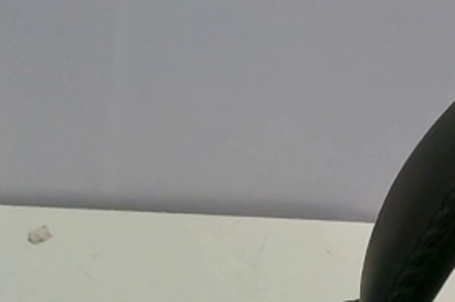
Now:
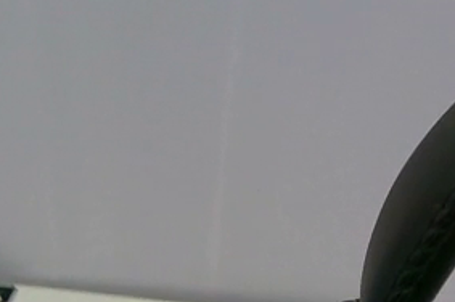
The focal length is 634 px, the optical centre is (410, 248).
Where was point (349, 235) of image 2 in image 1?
[249, 134]
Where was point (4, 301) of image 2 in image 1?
out of view
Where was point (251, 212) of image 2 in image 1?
[148, 115]
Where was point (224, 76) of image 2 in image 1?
out of view
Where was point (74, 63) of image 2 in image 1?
out of view
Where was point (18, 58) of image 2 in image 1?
out of view
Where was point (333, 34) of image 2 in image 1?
out of view
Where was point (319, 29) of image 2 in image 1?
out of view
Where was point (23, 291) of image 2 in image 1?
out of view
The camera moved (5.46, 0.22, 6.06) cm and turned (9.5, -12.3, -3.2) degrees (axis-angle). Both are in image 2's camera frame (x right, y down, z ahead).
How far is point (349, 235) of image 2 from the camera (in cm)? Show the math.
In image 1: (249, 134)
Lens distortion: small
With the camera's turn undone = (249, 134) rotated by (-9.5, 12.3, 3.2) degrees = (393, 238)
Shift in x = 393 - 349 = 44 px
Pixels from centre = 393 - 410 = -17 px
Depth = (focal length * move right - pixels from centre * move ahead) / shift = (634 * 5.46 - (-17) * 6.06) / 44 = (3461.64 - (-103.02)) / 44 = 3564.66 / 44 = 81.0 cm
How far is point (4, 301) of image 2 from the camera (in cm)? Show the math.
In image 1: out of view, so can't triangulate
Estimated depth ≈ 77.0 cm
